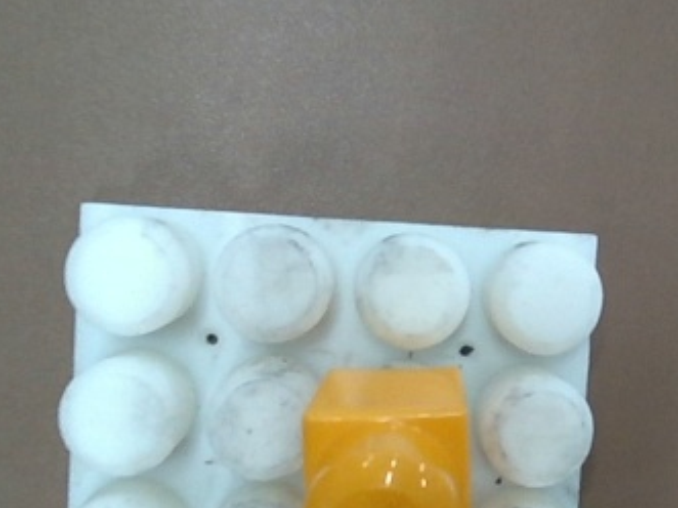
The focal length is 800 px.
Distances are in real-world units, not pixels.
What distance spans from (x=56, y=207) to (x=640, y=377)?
6.12 inches

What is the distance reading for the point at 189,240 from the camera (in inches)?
7.53

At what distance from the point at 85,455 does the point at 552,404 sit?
0.11 meters

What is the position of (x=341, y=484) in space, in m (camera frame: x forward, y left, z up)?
(0.134, -0.001, -0.039)

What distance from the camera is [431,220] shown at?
20.3cm

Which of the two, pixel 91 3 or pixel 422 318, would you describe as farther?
pixel 91 3

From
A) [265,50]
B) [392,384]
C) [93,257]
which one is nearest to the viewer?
[392,384]

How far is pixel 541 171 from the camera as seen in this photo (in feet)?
0.67

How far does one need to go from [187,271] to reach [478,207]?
74 mm

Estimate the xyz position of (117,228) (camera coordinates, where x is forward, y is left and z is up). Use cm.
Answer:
(18.3, 4.8, 0.6)

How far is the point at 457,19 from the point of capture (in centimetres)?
20.2

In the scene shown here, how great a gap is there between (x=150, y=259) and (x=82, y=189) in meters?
0.03

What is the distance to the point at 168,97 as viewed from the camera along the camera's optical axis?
20.4cm

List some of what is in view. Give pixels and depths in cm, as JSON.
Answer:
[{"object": "yellow block", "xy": [382, 504], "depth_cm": 13.1}]

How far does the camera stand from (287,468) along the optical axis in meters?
0.18

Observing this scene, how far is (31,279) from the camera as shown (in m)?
0.20

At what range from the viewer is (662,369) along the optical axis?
0.668ft

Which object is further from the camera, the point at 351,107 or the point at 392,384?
the point at 351,107
